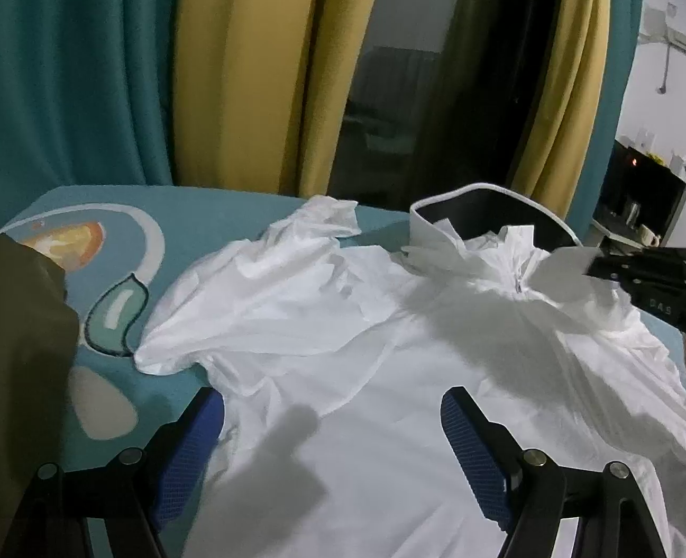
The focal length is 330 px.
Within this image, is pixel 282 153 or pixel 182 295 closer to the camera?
pixel 182 295

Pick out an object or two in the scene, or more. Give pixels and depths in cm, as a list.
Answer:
- large white zip-up garment (389, 379): 20.3 cm

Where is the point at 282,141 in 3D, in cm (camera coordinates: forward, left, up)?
(44.1, 8.5, 20.1)

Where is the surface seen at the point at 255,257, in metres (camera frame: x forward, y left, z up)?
(0.253, 0.069, 0.018)

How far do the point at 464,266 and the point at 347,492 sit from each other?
0.810 ft

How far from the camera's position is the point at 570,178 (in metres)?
0.745

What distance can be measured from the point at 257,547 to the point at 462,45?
4.149ft

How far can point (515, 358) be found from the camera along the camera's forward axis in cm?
25.2

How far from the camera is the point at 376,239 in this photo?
0.376 m

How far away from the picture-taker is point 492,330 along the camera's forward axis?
0.278 m

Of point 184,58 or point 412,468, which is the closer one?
point 412,468

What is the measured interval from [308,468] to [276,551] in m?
0.049

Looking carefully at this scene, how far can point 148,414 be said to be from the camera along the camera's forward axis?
0.491 ft

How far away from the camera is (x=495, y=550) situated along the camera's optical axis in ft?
0.374

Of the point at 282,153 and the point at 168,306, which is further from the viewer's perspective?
the point at 282,153

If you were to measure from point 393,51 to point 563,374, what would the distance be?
1070mm

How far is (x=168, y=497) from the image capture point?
5.7 centimetres

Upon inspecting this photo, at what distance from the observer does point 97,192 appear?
35.6 centimetres
